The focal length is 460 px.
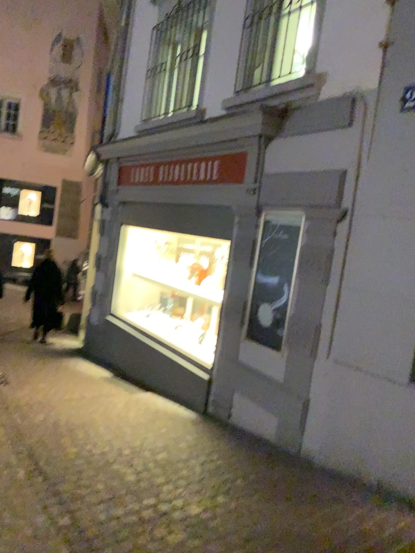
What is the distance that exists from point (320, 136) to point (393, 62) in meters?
0.67

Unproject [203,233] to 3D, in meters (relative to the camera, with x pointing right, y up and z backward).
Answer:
(-0.04, 0.38, -4.67)

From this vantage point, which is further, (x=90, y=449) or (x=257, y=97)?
(x=257, y=97)

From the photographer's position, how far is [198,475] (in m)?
2.97

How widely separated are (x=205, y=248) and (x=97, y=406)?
1834mm

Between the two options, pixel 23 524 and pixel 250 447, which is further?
pixel 250 447

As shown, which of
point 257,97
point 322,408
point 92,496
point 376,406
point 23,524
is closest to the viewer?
point 23,524

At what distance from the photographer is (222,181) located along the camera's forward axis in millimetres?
4352

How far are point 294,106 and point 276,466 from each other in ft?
8.81

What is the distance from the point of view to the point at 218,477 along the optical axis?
116 inches

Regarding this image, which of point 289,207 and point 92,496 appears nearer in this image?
point 92,496

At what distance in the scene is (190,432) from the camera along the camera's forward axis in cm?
378

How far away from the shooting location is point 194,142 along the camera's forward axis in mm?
4641

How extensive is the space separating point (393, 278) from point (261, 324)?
4.11 ft

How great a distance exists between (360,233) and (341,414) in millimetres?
1214

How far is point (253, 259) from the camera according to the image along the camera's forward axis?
391 centimetres

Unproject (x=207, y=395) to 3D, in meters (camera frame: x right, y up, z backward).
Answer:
(0.01, -1.15, -4.22)

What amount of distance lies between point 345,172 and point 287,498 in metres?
2.12

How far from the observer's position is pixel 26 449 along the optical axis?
3271 millimetres

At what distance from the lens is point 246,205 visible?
4098 mm

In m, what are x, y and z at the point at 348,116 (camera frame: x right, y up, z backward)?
(0.98, 1.07, -3.19)

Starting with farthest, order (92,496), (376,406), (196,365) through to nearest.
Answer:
(196,365) > (376,406) > (92,496)

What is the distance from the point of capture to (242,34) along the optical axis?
429 cm
